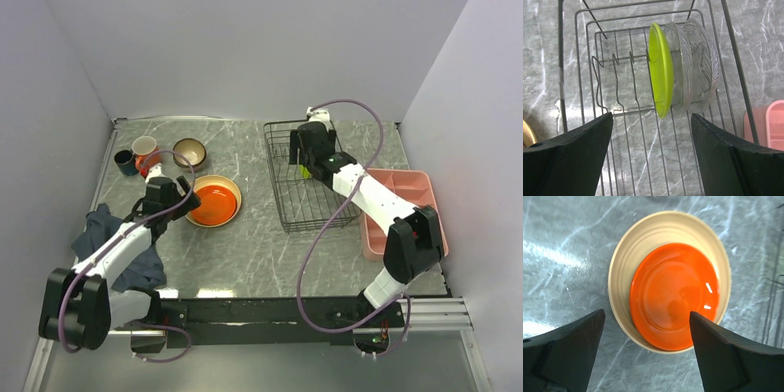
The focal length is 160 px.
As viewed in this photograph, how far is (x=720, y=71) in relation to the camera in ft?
1.14

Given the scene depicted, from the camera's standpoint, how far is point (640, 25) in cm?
35.6

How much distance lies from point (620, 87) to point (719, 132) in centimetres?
26.9

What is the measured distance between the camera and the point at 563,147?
7.3cm

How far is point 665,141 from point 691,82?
0.519 ft

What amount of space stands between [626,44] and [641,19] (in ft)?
0.22

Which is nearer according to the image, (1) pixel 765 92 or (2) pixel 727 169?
(2) pixel 727 169

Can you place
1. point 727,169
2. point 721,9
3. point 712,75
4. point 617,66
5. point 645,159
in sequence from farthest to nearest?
point 721,9 → point 617,66 → point 645,159 → point 712,75 → point 727,169

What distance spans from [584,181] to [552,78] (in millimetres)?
314

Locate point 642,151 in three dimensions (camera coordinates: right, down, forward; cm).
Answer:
(-2.8, 10.7, 32.1)

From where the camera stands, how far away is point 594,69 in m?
0.34

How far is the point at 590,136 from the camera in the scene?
10.1 cm

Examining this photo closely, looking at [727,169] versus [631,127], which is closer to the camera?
[727,169]

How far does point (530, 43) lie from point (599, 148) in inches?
14.14

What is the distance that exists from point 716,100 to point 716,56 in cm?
15.7

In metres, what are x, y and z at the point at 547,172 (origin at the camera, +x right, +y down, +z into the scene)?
(-0.043, 0.030, 0.062)

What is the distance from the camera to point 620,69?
1.119 ft

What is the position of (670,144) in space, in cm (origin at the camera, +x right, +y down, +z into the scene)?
(2.7, 9.5, 32.4)

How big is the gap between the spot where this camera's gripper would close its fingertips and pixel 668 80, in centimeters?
6.9

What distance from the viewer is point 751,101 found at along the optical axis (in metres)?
0.34

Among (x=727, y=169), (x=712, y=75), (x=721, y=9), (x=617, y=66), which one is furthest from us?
(x=721, y=9)

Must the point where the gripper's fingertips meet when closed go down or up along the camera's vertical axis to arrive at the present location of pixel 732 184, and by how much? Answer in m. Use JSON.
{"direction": "down", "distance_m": 0.020}

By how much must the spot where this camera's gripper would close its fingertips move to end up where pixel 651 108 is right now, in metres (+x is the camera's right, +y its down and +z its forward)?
(-0.005, 0.006, 0.183)

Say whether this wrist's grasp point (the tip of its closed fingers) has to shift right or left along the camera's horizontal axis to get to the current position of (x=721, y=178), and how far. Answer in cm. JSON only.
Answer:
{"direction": "right", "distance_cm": 3.7}

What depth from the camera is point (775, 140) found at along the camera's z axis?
0.33 meters

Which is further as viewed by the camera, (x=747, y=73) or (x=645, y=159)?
(x=747, y=73)

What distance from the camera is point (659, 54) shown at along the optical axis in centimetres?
20.8
